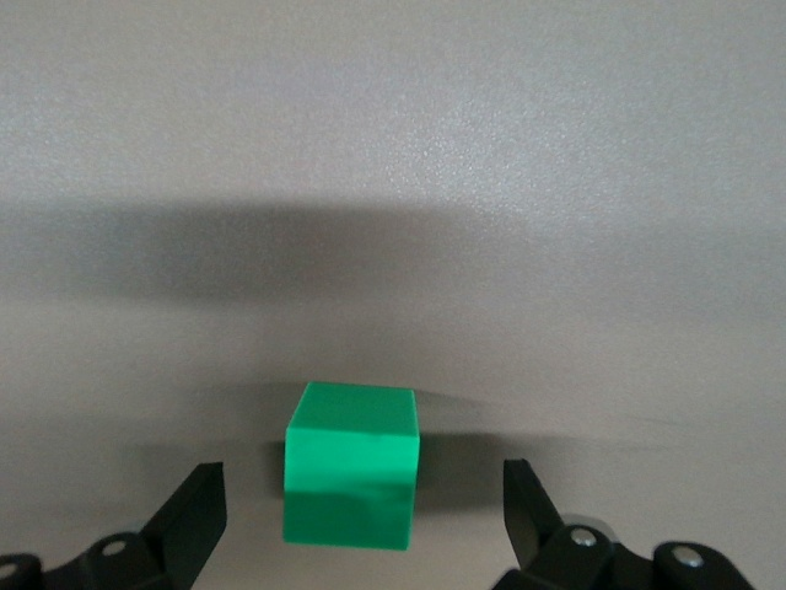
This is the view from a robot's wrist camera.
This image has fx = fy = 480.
Let me know whether the green cube exceeds 7.1cm in width. Format: JSON
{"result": false}
